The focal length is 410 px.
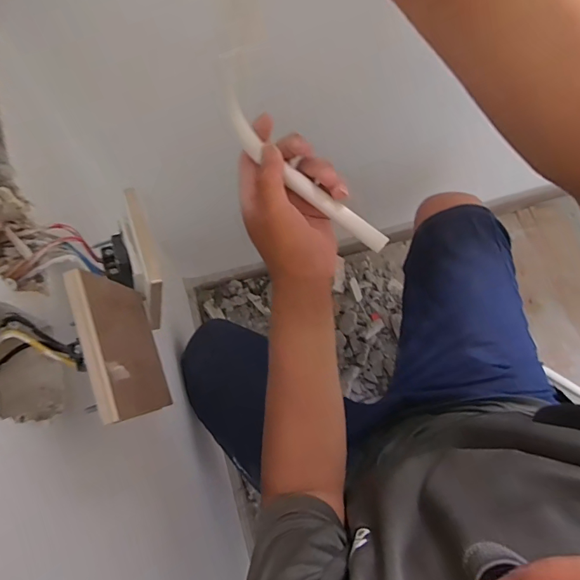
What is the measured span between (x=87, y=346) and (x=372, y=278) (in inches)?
31.92

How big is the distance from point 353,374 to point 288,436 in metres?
0.527

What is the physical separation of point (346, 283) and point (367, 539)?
67.7cm

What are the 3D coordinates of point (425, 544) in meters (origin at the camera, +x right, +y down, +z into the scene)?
(0.089, 0.167, 0.272)

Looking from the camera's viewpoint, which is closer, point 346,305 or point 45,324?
point 45,324

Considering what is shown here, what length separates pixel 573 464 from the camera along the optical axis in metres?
0.245

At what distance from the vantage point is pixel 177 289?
0.873 meters

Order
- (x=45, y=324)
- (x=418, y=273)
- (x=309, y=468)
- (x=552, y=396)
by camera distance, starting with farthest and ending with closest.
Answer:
1. (x=418, y=273)
2. (x=552, y=396)
3. (x=309, y=468)
4. (x=45, y=324)

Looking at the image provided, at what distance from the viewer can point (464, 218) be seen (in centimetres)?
60.8

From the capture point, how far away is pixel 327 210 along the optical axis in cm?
36.2

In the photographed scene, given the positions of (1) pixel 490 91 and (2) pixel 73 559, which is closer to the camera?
(1) pixel 490 91

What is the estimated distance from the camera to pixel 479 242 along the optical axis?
601mm

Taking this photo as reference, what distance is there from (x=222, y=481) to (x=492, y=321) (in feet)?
1.524

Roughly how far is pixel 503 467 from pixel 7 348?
32.7 cm

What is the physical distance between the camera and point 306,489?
391 millimetres

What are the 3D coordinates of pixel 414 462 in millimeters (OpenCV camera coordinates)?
(111, 154, 370)

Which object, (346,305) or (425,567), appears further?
(346,305)

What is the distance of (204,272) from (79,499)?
61.9 cm

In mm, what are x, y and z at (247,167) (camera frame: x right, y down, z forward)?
(-39, -111, 373)

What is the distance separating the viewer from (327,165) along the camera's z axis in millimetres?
353

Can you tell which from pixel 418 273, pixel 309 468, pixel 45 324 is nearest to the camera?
pixel 45 324

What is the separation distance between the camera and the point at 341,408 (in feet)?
1.370

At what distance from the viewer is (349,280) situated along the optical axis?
0.950 meters
